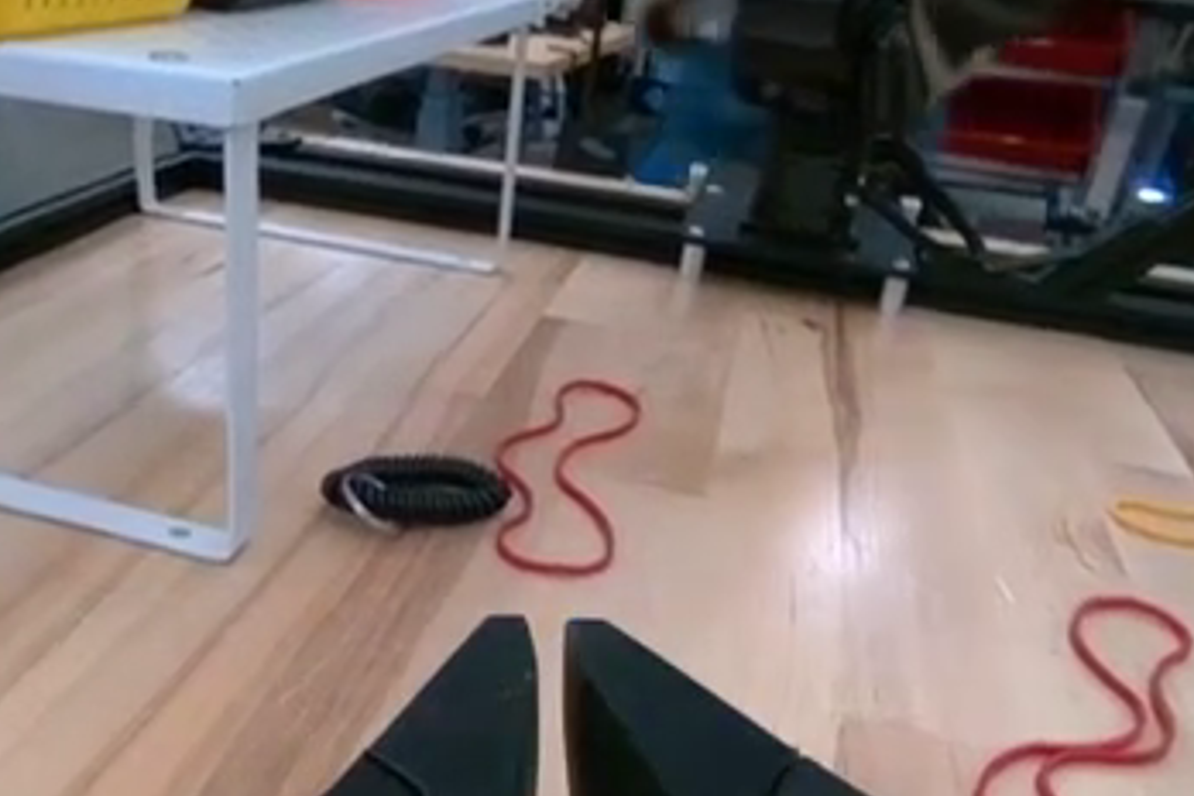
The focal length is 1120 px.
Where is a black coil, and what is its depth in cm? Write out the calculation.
Position in the image: (423, 492)
Opposite edges: (324, 492), (509, 492)
Size in pixels = 509 - 324 = 185 px
Real size: about 6.0 cm
Depth = focal length * real size / size in pixels = 1120 * 6.0 / 185 = 36.3 cm
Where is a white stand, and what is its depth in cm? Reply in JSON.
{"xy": [217, 73], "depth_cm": 26.2}
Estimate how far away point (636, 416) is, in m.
0.44
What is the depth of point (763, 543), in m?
0.36
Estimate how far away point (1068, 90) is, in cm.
349.9
